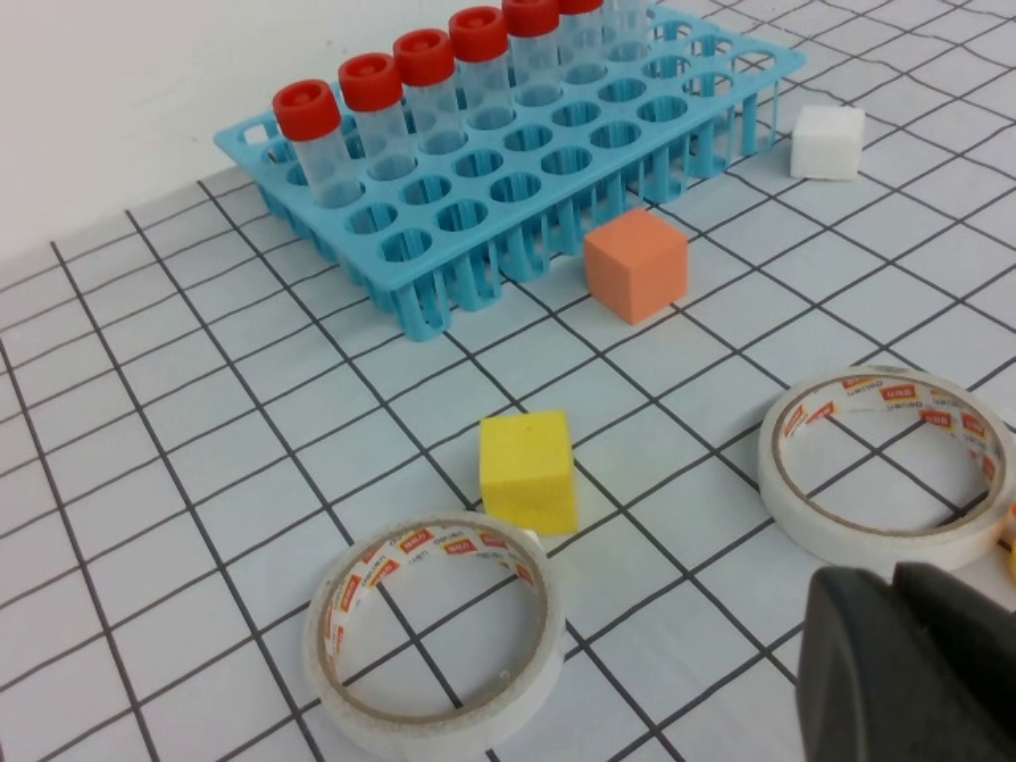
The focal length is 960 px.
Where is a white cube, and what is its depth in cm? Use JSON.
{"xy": [826, 142], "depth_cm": 51.7}
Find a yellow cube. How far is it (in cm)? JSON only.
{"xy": [527, 467], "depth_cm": 35.8}
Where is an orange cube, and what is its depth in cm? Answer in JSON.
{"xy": [635, 264], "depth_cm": 44.2}
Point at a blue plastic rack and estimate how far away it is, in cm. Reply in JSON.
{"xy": [319, 227], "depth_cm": 47.5}
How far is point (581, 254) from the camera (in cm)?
51.2
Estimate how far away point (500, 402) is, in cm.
43.7
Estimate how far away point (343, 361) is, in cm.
47.4
